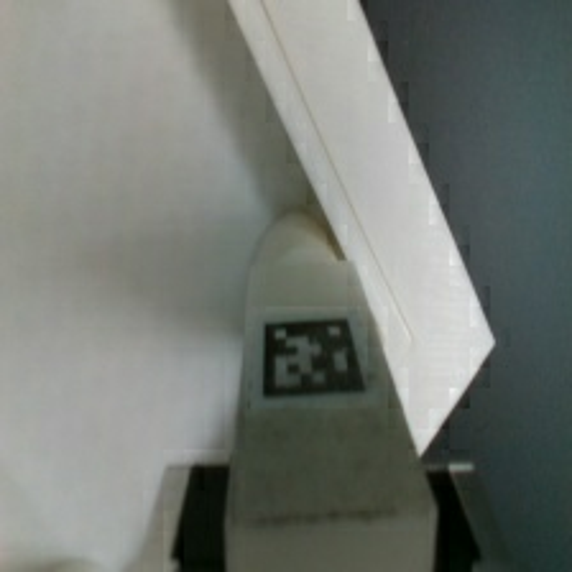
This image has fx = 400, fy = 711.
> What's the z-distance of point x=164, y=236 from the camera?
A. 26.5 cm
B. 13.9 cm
B
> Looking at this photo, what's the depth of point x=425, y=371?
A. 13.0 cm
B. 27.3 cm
A
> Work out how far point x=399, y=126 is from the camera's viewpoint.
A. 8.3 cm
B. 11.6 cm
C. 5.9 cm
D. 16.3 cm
B
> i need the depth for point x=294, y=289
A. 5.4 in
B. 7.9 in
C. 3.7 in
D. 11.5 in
C
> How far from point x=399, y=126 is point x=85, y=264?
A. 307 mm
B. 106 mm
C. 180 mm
B
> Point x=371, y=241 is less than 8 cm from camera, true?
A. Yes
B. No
B
